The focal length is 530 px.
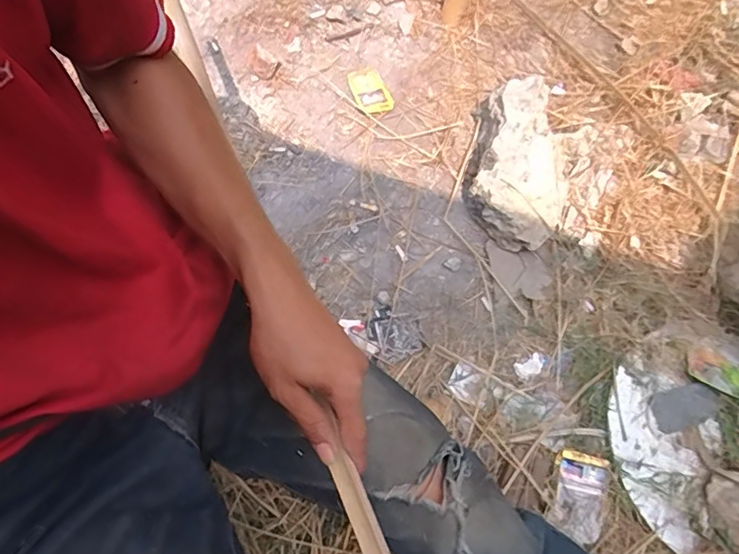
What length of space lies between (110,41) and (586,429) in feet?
2.599

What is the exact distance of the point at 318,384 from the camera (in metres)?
0.366

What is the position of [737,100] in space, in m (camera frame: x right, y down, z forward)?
(0.712, -0.342, 1.066)

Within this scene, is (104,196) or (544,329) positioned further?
(544,329)

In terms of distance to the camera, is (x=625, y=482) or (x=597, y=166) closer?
(x=625, y=482)

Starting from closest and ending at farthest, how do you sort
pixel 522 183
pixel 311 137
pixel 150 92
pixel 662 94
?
1. pixel 150 92
2. pixel 522 183
3. pixel 311 137
4. pixel 662 94

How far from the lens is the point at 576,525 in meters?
0.745

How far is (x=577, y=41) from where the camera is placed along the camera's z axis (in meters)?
1.117

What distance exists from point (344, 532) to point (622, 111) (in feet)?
2.994

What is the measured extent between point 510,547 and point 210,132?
0.490 m

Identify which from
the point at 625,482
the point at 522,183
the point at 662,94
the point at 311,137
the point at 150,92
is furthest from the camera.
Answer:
the point at 662,94

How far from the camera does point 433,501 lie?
0.533 metres

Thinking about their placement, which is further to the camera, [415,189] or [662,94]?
[662,94]

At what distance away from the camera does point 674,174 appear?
1002 mm

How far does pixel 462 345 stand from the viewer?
2.847 feet

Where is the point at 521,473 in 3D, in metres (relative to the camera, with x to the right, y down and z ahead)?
(0.215, 0.279, 0.762)

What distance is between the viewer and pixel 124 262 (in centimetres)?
40.4

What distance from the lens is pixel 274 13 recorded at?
1.032 meters

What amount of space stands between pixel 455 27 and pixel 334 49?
25.3cm

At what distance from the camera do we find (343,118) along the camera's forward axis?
989mm

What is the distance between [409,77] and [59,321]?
33.49 inches

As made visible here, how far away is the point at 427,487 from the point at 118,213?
0.393 metres

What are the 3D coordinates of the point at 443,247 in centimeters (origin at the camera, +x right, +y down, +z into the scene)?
(12.7, -5.1, 92.8)
